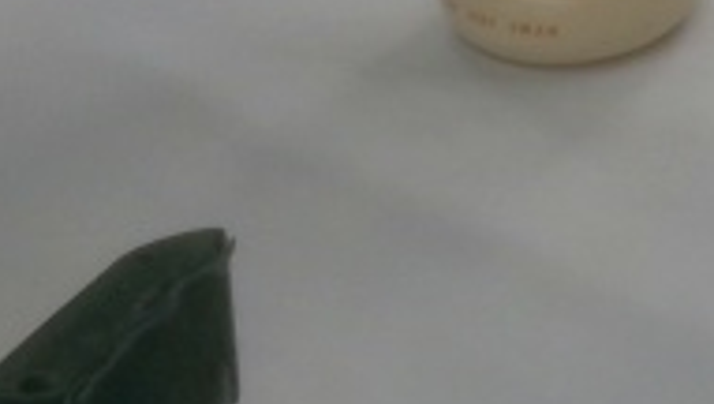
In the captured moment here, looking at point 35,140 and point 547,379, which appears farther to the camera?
point 35,140

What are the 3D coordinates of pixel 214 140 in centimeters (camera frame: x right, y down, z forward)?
(-5.1, -2.3, 31.2)

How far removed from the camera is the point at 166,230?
278 millimetres

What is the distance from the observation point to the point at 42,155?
329 millimetres

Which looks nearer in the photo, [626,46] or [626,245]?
[626,245]

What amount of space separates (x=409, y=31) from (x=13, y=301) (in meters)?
0.18

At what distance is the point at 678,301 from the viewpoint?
0.21 meters

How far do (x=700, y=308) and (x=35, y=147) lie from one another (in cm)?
25.5

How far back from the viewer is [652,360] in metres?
0.19

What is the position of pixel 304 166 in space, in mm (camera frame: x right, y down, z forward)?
(-17, -12, 287)

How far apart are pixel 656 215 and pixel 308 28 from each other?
0.19 metres

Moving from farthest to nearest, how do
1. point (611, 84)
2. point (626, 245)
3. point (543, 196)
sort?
point (611, 84), point (543, 196), point (626, 245)

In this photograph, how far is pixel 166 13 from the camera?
1.328 ft

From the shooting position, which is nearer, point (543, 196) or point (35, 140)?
point (543, 196)

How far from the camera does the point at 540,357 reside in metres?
0.20

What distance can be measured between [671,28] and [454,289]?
0.462ft

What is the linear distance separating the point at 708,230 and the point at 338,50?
7.01 inches

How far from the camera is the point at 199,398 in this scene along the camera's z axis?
0.284ft

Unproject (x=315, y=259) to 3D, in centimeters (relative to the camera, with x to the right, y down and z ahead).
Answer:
(-1.1, 1.8, 24.9)

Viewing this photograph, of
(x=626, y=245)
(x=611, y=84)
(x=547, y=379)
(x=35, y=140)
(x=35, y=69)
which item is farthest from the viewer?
(x=35, y=69)

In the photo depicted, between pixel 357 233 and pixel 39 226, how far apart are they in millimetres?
115

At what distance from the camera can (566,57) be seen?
0.29 m

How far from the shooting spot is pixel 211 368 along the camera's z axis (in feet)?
0.29
